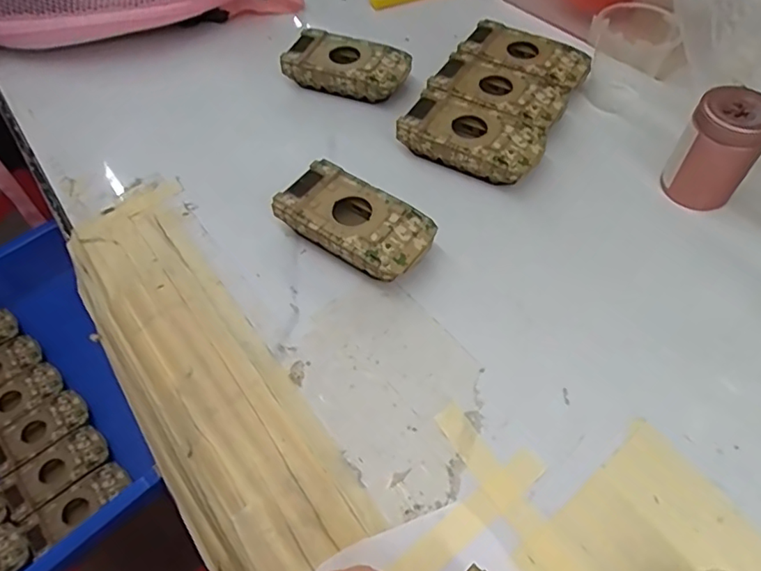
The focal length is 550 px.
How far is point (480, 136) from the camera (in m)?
0.374
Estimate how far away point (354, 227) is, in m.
0.333
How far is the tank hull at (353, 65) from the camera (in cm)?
43.9
